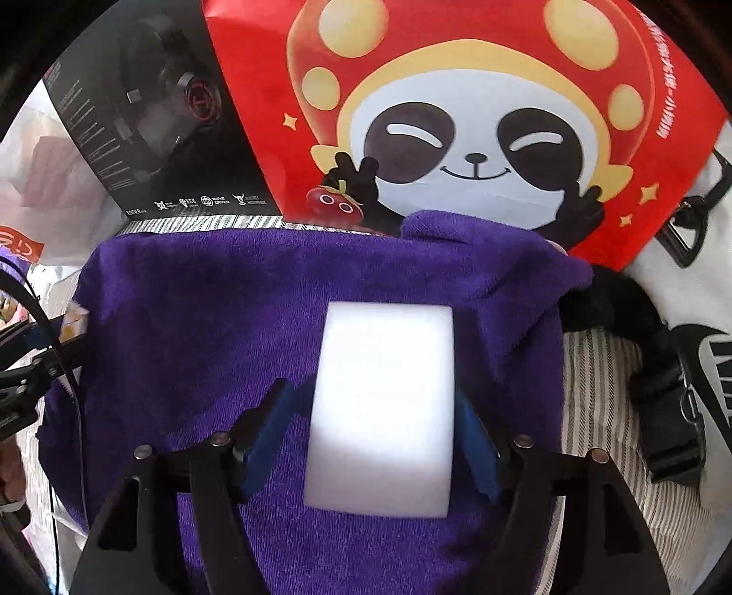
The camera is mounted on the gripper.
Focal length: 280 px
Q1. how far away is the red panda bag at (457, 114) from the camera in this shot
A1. 8.3cm

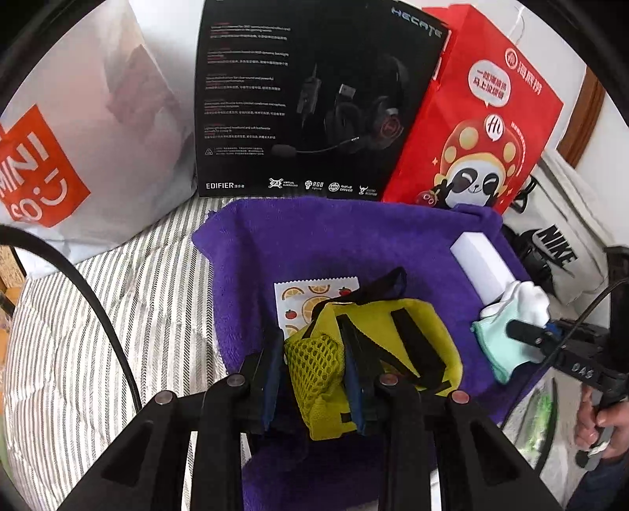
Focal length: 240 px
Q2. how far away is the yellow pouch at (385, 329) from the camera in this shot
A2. 14.4cm

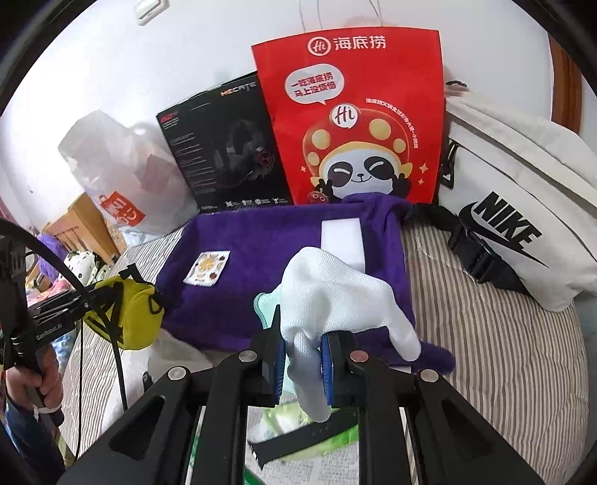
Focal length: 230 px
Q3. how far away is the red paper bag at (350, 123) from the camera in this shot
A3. 25.3cm

